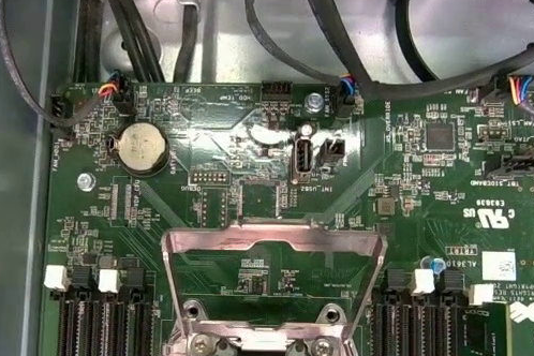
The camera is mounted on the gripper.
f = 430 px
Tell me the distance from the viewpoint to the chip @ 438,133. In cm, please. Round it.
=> 17 cm
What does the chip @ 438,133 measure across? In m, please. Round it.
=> 0.01 m
